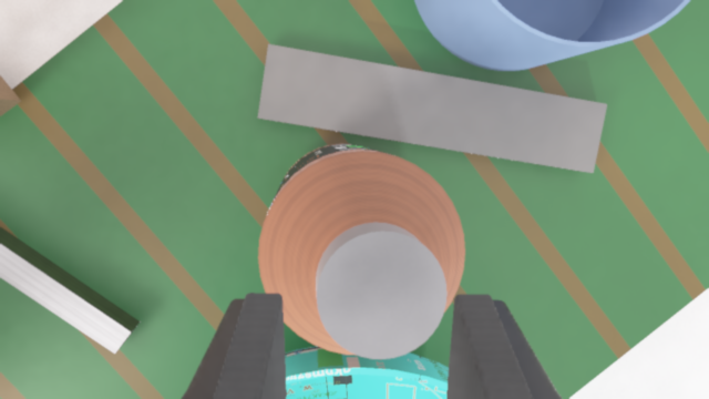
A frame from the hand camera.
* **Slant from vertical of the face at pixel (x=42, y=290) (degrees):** 90
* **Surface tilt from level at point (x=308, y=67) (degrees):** 0
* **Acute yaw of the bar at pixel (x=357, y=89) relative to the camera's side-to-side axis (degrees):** 9
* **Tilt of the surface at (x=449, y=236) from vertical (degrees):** 32
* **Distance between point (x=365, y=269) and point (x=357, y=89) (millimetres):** 146
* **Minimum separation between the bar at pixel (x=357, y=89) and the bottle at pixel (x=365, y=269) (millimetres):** 5
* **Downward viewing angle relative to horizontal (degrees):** 82
